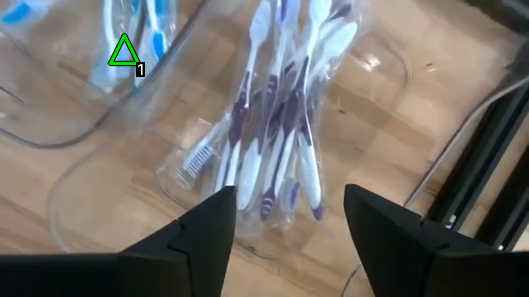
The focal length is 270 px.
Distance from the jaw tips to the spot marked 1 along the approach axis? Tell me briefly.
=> Something like 10.9 centimetres.
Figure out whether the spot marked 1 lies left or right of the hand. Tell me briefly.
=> Pretty sure it's left.
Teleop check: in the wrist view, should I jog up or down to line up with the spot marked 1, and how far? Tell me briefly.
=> That's 5.5 centimetres up, gripper frame.
